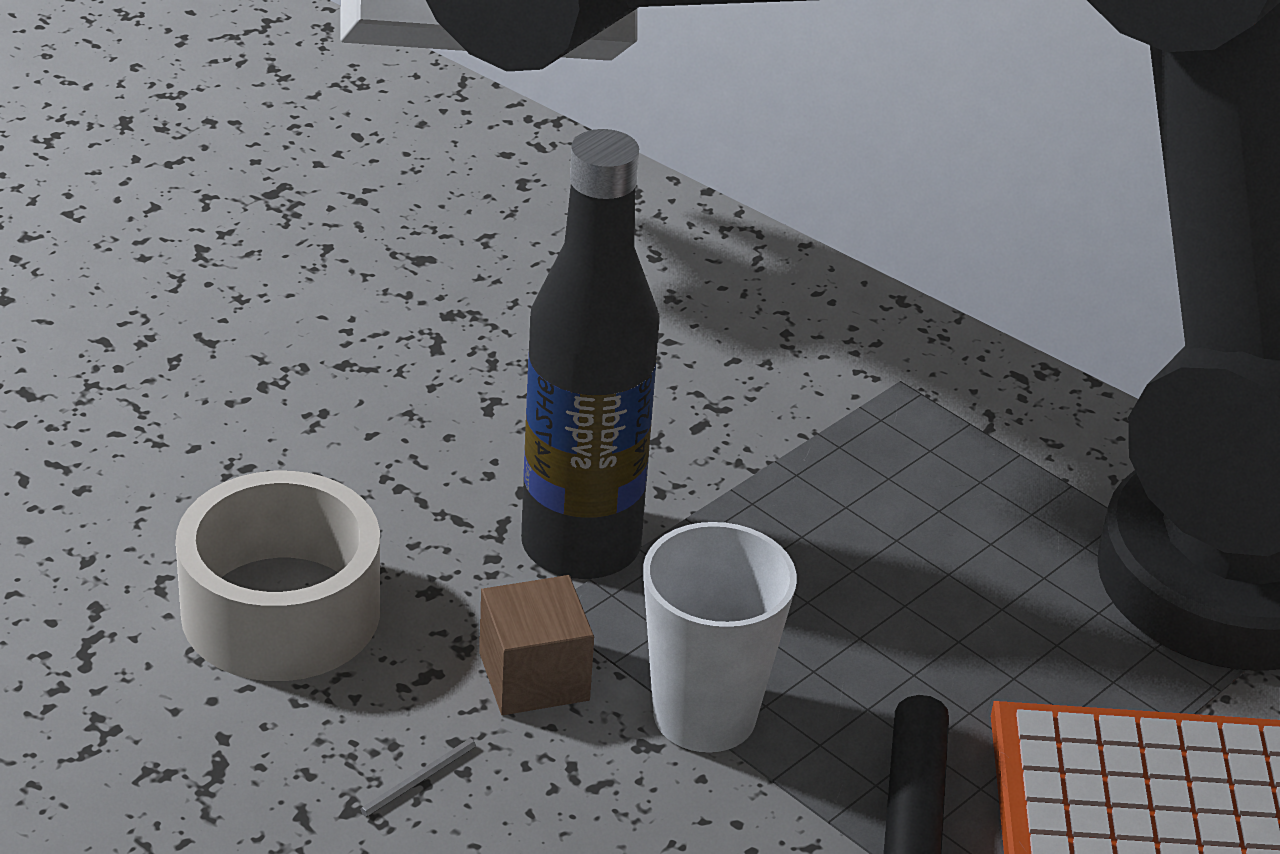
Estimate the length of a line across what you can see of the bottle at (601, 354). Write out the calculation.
Real span ≈ 5.9 cm
Edge pixels: (529, 350), (656, 357)
Apparent span = sqrt((656 - 529)^2 + (357 - 350)^2) = 127 px
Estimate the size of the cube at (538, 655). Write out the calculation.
Real span ≈ 5.8 cm
Edge pixels: (526, 582), (547, 707)
Apparent span = sqrt((547 - 526)^2 + (707 - 582)^2) = 127 px
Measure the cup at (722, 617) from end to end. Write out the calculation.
Real span ≈ 10.3 cm
Edge pixels: (716, 522), (732, 747)
Apparent span = sqrt((732 - 716)^2 + (747 - 522)^2) = 226 px
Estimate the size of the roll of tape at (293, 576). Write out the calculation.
Real span ≈ 9.2 cm
Edge pixels: (178, 576), (379, 576)
Apparent span = 379 - 178 = 201 px
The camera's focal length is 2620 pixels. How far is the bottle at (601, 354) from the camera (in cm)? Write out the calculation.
Depth = focal length * real span / apparent span = 2620 * 5.9 / 127 = 121.7 cm
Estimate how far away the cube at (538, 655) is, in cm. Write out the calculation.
Depth = focal length * real span / apparent span = 2620 * 5.8 / 127 = 119.7 cm
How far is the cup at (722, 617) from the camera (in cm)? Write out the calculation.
Depth = focal length * real span / apparent span = 2620 * 10.3 / 226 = 119.4 cm
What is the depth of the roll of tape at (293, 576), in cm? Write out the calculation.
Depth = focal length * real span / apparent span = 2620 * 9.2 / 201 = 119.9 cm
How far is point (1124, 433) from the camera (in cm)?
139.2
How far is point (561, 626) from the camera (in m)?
1.191
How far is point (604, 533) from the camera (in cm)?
126.0
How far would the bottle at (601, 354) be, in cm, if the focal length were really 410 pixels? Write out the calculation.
Depth = focal length * real span / apparent span = 410 * 5.9 / 127 = 19.0 cm
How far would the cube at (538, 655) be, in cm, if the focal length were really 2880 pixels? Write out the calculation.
Depth = focal length * real span / apparent span = 2880 * 5.8 / 127 = 131.5 cm
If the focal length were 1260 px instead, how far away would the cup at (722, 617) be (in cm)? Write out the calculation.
Depth = focal length * real span / apparent span = 1260 * 10.3 / 226 = 57.4 cm
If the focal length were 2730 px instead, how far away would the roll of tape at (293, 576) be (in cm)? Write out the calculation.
Depth = focal length * real span / apparent span = 2730 * 9.2 / 201 = 125.0 cm
